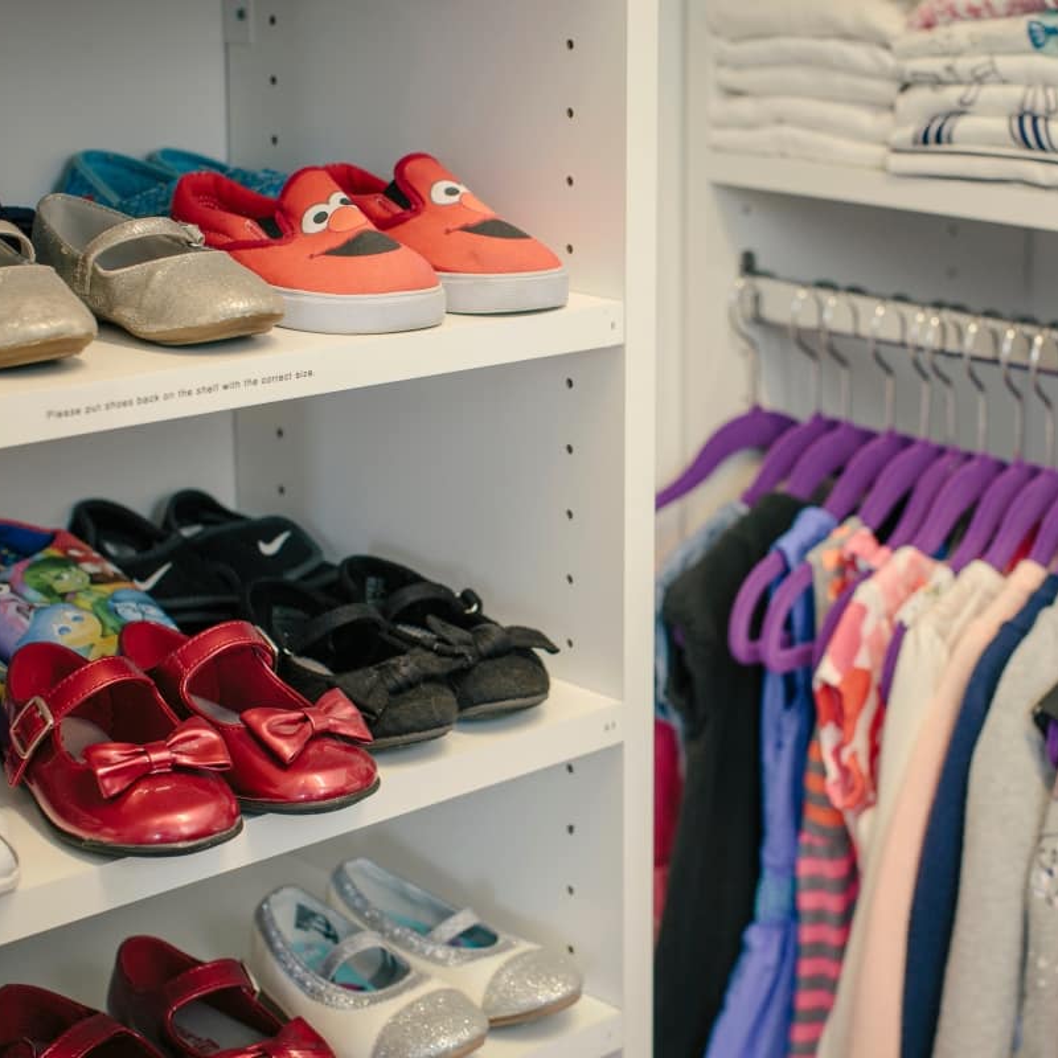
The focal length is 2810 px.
In camera coordinates, the orange monster slip-on shoe at <314, 254> has a depth of 1.4 m.
The camera is separated from the gold metallic flat shoe at <151, 275> by 1.3 m.
The camera is separated from the red patent mary jane shoe at <258, 716> by 1.4 m.
Seen from the camera, the silver glitter ballet flat at <455, 944> lies at a depth of 1.6 m.
In this image, the depth of the surface at <61, 404> is roughly 1.3 m.
Of the surface at <281, 732> and the surface at <479, 550>, the one in front from the camera's view is the surface at <281, 732>.
The segment joining the red patent mary jane shoe at <258, 716> and the silver glitter ballet flat at <455, 944> has a length of 0.3 m.
